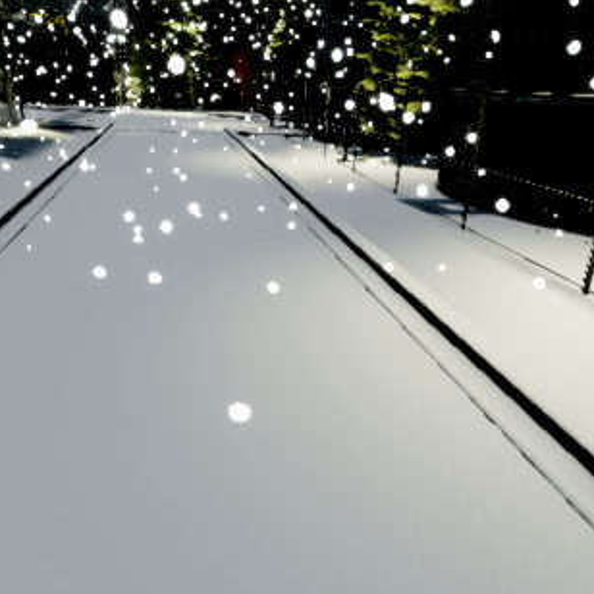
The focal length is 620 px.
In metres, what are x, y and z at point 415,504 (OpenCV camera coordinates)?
(1.00, 1.76, 4.99)

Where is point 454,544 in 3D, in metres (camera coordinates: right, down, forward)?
(1.22, 1.93, 4.52)

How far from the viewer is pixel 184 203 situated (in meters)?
18.0

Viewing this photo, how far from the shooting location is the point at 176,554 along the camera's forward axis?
4.27 metres

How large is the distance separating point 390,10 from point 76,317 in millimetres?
26112

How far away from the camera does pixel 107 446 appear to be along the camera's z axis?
567 cm

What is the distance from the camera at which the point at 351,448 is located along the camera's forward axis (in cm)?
584

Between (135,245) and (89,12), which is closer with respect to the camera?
(135,245)

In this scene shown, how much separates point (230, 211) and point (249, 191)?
11.3 ft

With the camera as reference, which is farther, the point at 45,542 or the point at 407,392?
the point at 407,392

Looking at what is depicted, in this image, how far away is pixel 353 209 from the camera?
1877cm

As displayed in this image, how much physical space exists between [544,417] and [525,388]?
486mm

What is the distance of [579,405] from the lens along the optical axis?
23.9 ft

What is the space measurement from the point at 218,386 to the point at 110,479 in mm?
2061

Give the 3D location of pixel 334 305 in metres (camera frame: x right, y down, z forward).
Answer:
(0.61, 0.20, 10.00)

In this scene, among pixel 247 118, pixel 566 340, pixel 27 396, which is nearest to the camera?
pixel 27 396

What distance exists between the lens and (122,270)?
11336mm

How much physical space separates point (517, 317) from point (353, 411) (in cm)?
458

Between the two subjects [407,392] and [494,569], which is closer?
[494,569]

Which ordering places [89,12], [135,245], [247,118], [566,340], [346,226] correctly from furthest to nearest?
[89,12] > [247,118] > [346,226] > [135,245] > [566,340]

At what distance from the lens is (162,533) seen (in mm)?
4498

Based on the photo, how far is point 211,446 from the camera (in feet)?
18.8

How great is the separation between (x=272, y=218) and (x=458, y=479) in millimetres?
11859
